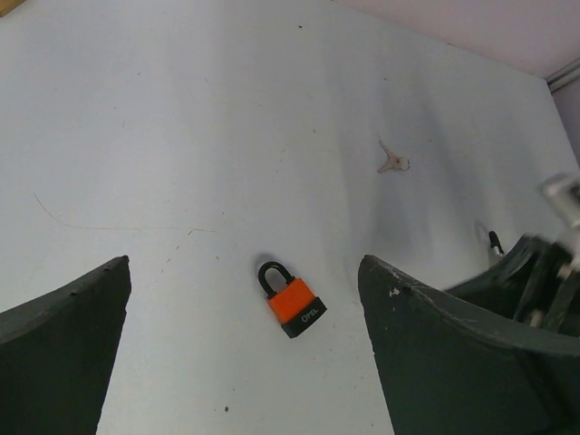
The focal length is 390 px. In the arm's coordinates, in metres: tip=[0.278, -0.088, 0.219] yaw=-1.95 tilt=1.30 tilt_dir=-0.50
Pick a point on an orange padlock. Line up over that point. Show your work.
Orange padlock: pixel (296, 305)
Going straight down, the gripper lands at: (151, 331)
Offset right in the image ≈ 0.129 m
Offset up in the image ≈ 0.027 m
Image right, in the arm's axes = (cos(yaw), sin(yaw)) = (cos(-1.95), sin(-1.95)) = (-0.370, -0.929)
Image up, in the arm's axes = (-sin(yaw), cos(yaw)) = (0.929, -0.370)
Move = offset right × image right + offset up × image up = 0.129 × (-0.370, -0.929) + 0.027 × (0.929, -0.370) = (-0.023, -0.130) m
Goal = tip + move = (0.278, -0.088) + (-0.023, -0.130) = (0.255, -0.218) m
Length of the move = √((-0.023)² + (-0.130)²) = 0.132 m
Lined up before moving (within 0.02 m)? 0.132 ≥ 0.02, so no
